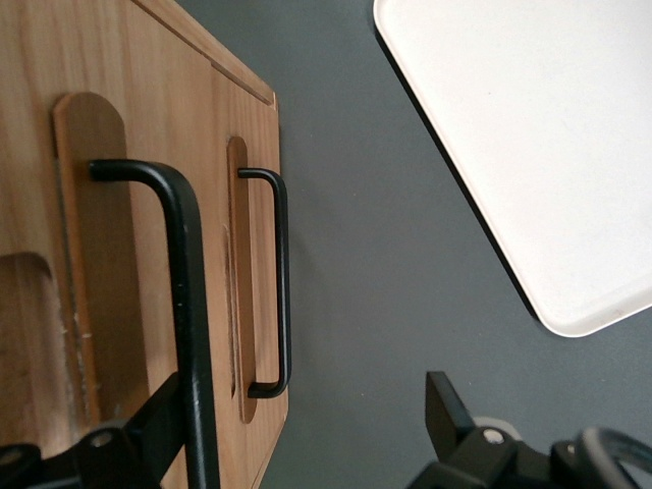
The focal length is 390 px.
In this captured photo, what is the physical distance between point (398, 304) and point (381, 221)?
89 millimetres

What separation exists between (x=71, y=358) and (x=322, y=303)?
309 millimetres

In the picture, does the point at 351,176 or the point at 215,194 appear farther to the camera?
the point at 351,176

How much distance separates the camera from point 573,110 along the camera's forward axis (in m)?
0.359

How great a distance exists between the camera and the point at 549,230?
0.379 meters

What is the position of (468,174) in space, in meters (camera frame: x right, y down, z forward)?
(0.133, -0.068, 0.380)

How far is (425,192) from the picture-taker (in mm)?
389

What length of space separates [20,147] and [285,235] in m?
0.188

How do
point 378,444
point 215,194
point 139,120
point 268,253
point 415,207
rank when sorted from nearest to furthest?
point 139,120 → point 215,194 → point 268,253 → point 415,207 → point 378,444

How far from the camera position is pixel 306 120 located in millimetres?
393

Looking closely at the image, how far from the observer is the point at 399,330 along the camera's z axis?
1.362ft

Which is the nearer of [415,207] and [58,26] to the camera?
[58,26]

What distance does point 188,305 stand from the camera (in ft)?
0.417

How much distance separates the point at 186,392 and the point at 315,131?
0.312 meters

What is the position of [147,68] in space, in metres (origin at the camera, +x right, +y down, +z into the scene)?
(-0.078, -0.075, 0.166)

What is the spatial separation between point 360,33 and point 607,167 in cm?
26.5

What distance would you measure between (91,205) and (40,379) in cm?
5.4

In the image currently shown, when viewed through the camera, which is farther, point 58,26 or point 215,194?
point 215,194

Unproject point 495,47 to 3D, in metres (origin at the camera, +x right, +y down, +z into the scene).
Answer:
(0.152, -0.182, 0.359)

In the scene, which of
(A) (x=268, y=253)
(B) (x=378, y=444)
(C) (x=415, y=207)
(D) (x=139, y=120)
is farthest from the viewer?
(B) (x=378, y=444)

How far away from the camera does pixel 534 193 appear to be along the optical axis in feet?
1.230

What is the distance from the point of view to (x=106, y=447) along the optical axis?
0.094 meters

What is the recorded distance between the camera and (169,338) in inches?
6.97
